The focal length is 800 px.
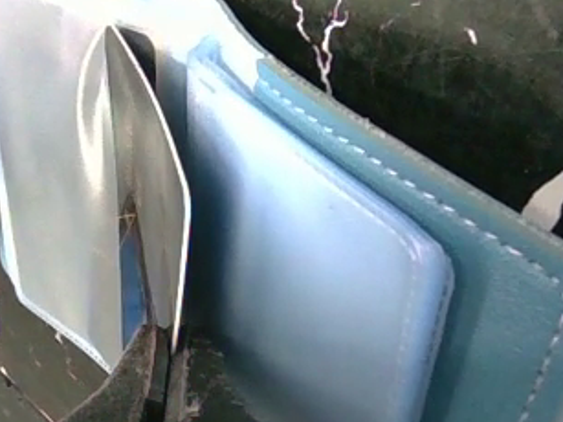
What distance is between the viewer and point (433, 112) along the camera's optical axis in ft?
0.382

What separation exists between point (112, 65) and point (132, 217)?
3.0 centimetres

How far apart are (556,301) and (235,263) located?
57 millimetres

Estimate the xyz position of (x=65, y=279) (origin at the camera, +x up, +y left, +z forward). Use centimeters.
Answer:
(-1.7, 5.3, 18.9)

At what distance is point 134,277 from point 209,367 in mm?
53

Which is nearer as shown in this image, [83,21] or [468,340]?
[468,340]

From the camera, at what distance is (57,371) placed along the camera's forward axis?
0.233 metres

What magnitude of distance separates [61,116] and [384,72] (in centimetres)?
7.9

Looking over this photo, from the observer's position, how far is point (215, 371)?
11.6cm

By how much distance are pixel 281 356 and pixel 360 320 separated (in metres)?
0.022

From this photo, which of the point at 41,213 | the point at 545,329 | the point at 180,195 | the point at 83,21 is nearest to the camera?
the point at 545,329

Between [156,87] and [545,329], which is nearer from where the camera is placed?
[545,329]

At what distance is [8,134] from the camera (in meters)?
0.181

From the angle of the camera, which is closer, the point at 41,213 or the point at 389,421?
the point at 389,421

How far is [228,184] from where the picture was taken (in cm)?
13.0

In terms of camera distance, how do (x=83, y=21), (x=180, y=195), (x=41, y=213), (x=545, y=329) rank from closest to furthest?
(x=545, y=329) → (x=180, y=195) → (x=83, y=21) → (x=41, y=213)

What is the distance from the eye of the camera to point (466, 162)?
11.6cm

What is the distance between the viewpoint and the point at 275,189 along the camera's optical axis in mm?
120

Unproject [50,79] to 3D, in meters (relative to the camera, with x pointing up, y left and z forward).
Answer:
(0.028, 0.049, 0.166)

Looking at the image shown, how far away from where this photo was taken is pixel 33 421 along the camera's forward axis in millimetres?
264

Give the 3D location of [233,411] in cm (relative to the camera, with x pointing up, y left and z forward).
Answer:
(-2.5, 0.6, 9.7)

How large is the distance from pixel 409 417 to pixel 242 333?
36 millimetres

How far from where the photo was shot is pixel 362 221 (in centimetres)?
10.6
